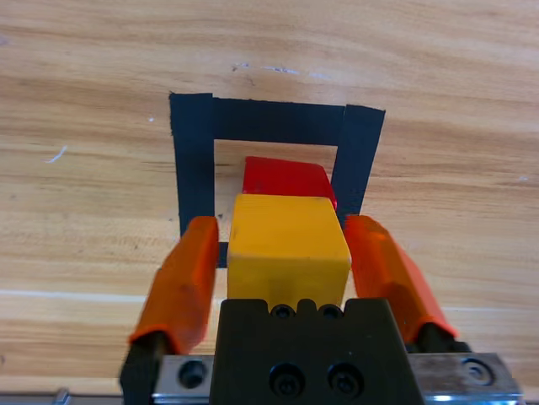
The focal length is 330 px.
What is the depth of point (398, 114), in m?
0.159
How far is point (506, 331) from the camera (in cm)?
24.4
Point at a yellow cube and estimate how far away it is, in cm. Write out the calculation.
Location: (289, 253)
Edge pixels: (229, 250), (350, 255)
Size in the image = √((350 - 229)² + (255 - 250)²) = 121 px
Real size ≈ 3.7 cm
Distance from the camera = focal length × real size / size in the image = 330 × 3.7 / 121 = 10.1 cm
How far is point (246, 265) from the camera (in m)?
0.101
